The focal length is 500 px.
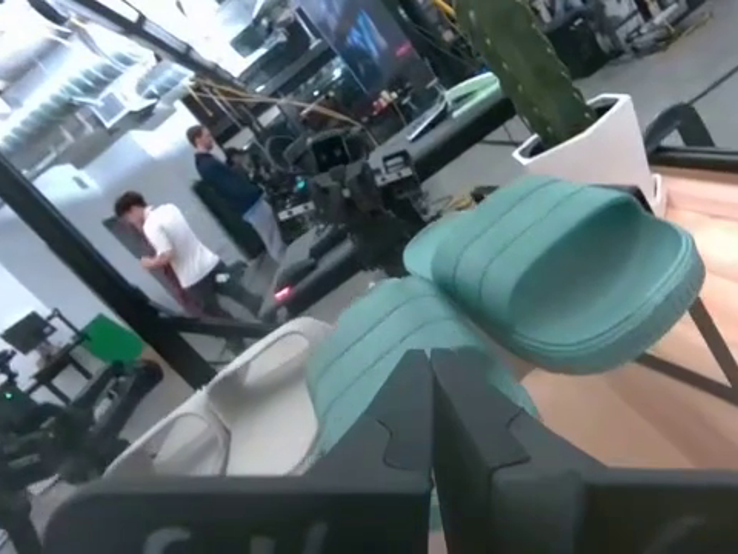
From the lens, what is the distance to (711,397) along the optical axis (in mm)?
344

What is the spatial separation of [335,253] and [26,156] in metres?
5.545

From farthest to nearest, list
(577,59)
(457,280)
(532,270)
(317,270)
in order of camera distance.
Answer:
(577,59), (317,270), (457,280), (532,270)

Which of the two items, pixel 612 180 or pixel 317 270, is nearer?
pixel 612 180

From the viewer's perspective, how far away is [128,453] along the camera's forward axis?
387 mm

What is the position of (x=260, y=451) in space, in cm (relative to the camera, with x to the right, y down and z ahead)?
(-7.0, 11.3, 32.3)

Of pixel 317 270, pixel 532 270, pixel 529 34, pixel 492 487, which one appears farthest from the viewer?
pixel 317 270

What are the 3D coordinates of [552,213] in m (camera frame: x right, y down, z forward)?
(0.098, -0.034, 0.261)

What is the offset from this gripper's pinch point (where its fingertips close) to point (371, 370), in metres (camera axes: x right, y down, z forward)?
(-0.012, 0.028, 0.146)

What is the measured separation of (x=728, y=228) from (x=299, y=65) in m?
5.372

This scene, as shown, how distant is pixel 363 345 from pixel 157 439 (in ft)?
0.718

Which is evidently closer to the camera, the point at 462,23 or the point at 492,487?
the point at 492,487

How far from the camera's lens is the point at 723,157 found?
54.6cm

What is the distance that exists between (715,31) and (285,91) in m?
3.804

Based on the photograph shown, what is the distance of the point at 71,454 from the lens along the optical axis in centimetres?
81.4

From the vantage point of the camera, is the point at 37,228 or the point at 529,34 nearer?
the point at 529,34

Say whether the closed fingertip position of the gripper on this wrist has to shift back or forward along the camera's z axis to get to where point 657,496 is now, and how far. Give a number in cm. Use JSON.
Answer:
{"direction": "back", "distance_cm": 7.4}

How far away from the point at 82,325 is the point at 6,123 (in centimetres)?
223.0

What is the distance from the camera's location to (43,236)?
0.711 metres

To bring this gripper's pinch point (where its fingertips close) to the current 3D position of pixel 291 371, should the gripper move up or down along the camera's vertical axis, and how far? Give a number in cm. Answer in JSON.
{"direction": "down", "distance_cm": 5.6}

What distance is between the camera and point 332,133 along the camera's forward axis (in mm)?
642

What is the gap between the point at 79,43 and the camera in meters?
5.064

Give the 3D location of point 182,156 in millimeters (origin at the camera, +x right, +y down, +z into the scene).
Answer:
(-1949, -1262, 5260)

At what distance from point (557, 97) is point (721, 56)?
3.686 meters

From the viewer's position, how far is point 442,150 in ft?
3.474

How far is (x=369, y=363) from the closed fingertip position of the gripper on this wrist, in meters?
0.151

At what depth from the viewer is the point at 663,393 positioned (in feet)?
1.219
